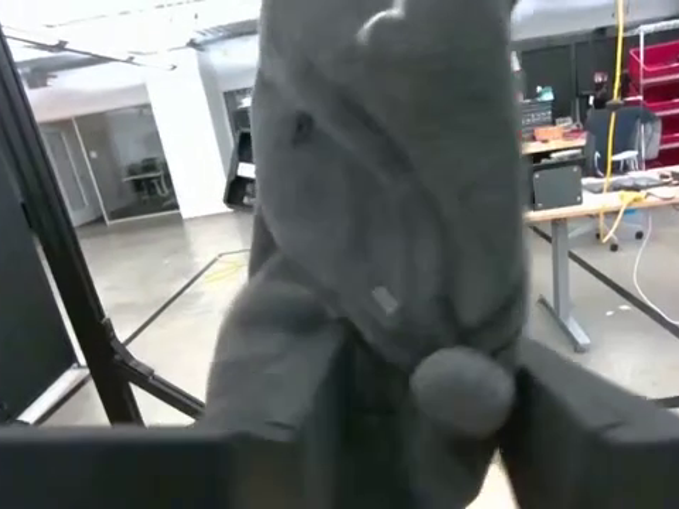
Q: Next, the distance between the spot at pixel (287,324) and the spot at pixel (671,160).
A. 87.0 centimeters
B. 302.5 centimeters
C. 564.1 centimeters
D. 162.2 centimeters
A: C
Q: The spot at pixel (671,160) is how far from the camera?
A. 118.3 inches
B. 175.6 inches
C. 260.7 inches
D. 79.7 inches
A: B
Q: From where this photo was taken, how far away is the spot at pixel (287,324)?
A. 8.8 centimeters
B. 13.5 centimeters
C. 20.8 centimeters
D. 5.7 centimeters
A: A
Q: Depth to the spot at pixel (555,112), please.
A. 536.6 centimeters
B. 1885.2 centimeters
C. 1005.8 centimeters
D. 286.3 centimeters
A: A
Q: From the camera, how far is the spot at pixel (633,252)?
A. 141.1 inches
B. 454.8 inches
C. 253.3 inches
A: A
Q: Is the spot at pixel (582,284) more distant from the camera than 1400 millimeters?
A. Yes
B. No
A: A
